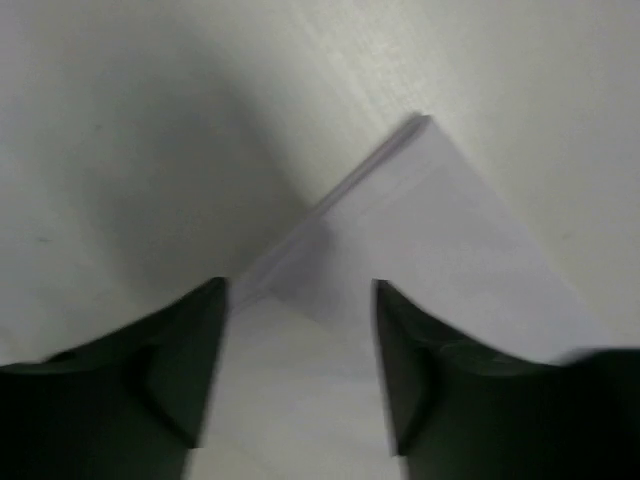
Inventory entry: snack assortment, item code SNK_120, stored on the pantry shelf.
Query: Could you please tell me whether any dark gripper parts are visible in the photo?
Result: Yes, dark gripper parts are visible at the bottom of the photo.
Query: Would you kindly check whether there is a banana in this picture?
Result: No, there is no banana in this picture.
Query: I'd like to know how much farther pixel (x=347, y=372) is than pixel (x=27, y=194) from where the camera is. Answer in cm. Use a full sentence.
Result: Along the optical axis, pixel (x=347, y=372) is offset behind pixel (x=27, y=194) by 5.3 centimeters.
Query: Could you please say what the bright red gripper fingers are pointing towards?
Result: The gripper fingers are actually black rather than bright red, and they point towards a pale, flat item.
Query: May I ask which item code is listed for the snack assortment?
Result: The item code listed for the snack assortment is SNK_120.
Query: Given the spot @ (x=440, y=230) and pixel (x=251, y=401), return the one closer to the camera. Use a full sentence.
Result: In this photo, of the spot @ (x=440, y=230) and pixel (x=251, y=401), the one closer to the camera is the spot @ (x=440, y=230).
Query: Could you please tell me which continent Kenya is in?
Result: Kenya is in Africa.
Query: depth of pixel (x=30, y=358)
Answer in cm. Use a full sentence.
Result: Pixel (x=30, y=358) lies at roughly 21.7 centimeters from the camera.
